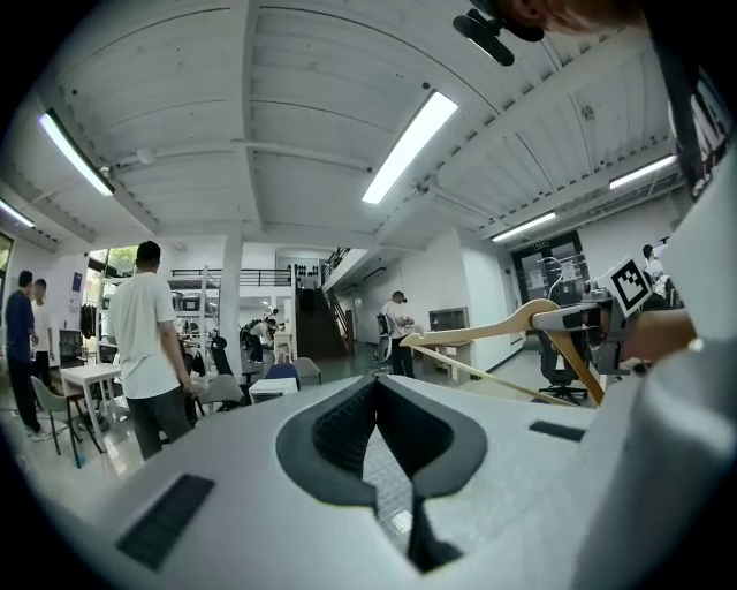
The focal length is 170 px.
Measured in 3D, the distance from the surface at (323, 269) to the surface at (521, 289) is 5.70 metres.
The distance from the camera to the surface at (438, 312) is 3.14 metres.
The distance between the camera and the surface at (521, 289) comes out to 3.77 metres.
